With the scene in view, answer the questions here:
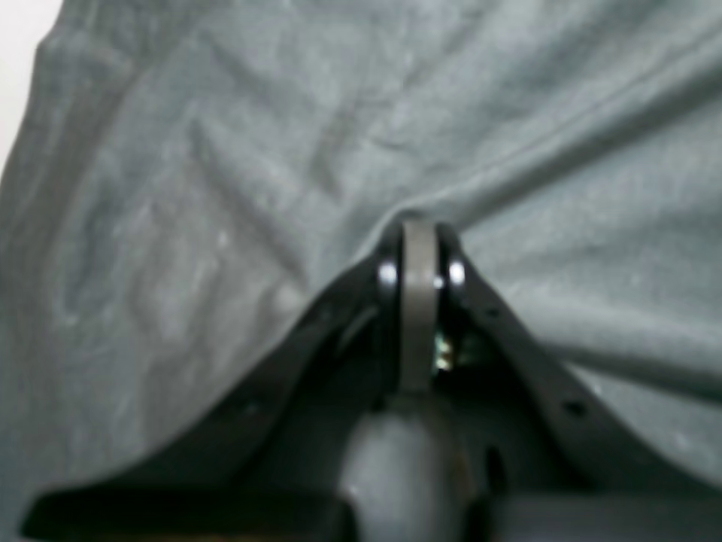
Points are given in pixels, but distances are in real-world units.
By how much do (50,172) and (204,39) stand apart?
0.079m

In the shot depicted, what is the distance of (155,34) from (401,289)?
149mm

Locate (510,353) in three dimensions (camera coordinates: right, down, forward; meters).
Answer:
(0.027, 0.015, 0.070)

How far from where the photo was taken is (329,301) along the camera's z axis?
93 mm

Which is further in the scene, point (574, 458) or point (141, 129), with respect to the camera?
point (141, 129)

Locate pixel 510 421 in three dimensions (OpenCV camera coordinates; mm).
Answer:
(26, 26, 68)

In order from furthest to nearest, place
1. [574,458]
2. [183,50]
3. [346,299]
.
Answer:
[183,50] → [346,299] → [574,458]

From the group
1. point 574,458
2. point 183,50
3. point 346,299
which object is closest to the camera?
point 574,458

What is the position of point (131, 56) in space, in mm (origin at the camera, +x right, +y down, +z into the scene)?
(-89, -84, 173)

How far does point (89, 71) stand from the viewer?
17.7 centimetres

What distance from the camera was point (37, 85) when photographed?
18.3cm

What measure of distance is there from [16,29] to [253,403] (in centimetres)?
21.9

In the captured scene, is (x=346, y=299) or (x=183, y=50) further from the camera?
(x=183, y=50)

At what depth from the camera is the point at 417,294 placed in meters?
0.096

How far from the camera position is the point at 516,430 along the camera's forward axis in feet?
0.216

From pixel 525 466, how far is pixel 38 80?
226mm

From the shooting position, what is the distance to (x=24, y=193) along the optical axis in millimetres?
175

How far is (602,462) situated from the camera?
5.0cm

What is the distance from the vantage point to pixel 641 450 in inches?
2.02

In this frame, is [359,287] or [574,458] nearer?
[574,458]

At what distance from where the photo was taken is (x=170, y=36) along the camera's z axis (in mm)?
166

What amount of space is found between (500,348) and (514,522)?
39 millimetres
